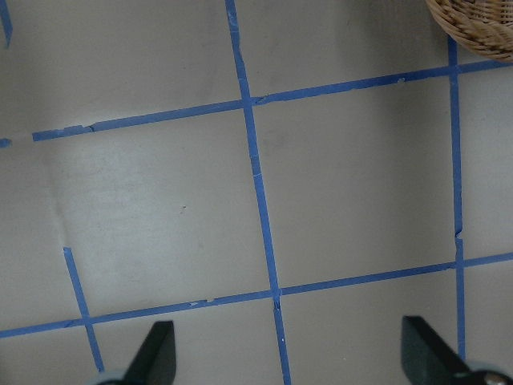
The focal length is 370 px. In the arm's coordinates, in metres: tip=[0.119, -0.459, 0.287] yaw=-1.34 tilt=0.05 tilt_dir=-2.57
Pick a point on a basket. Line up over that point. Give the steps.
Basket: pixel (490, 38)
Where the gripper would land: (264, 202)
Offset right in the picture ≈ 0.220 m
Offset up in the picture ≈ 0.170 m
Picture right, in the arm's axes = (cos(yaw), sin(yaw)) = (cos(-1.34), sin(-1.34)) = (0.229, -0.973)
Picture up, in the arm's axes = (-sin(yaw), cos(yaw)) = (0.973, 0.229)
Move = offset right * picture right + offset up * picture up = 0.220 * (0.229, -0.973) + 0.170 * (0.973, 0.229) = (0.216, -0.175) m
New position = tip + move = (0.119, -0.459) + (0.216, -0.175) = (0.335, -0.634) m
Length of the move = sqrt(0.216^2 + (-0.175)^2) = 0.278 m
Lined up before moving (within 0.02 m)? 0.278 >= 0.02, so no
